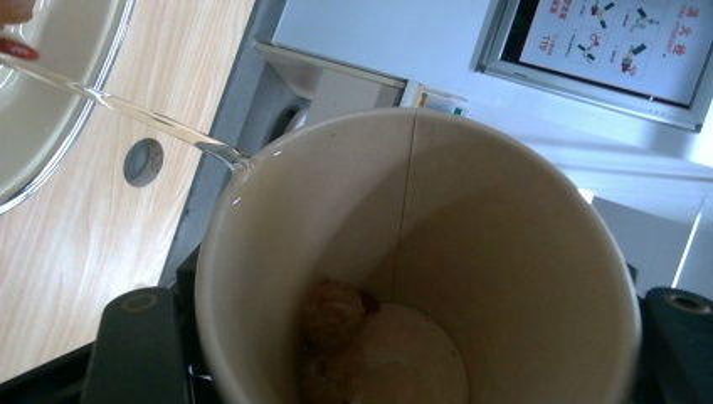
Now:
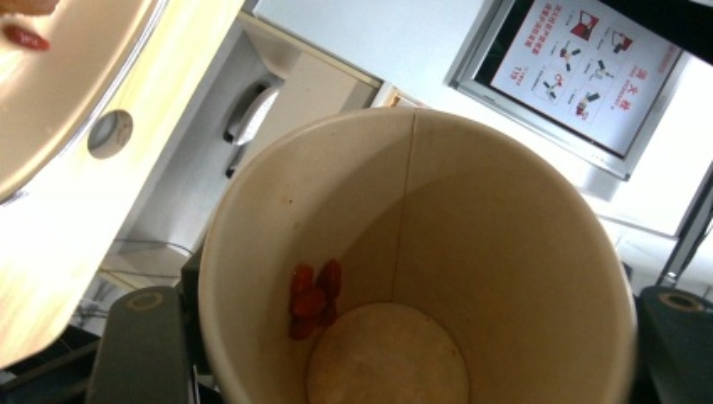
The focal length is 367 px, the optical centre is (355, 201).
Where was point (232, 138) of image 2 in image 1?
hidden
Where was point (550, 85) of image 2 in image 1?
[586, 47]
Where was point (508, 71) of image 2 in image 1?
[536, 43]
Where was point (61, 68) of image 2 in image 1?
[51, 73]
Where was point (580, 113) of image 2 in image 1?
[627, 69]
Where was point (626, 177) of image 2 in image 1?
[697, 128]
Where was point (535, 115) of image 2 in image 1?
[575, 81]
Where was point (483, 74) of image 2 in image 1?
[510, 52]
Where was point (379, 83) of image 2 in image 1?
[403, 83]
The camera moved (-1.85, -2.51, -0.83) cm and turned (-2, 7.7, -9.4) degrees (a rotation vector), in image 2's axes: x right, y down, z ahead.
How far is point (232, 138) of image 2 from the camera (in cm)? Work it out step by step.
Match in image 1: hidden, so can't triangulate
Depth by eye ≈ 197.1 cm
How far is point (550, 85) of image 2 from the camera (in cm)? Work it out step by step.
Match in image 1: (586, 47)
Lens distortion: small
With the camera's turn undone = (586, 47) rotated by (2, -7.7, 9.4) degrees = (546, 78)
Shift in y = 78 - 85 = -7 px, too small to triangulate
Depth by eye ≈ 142.9 cm
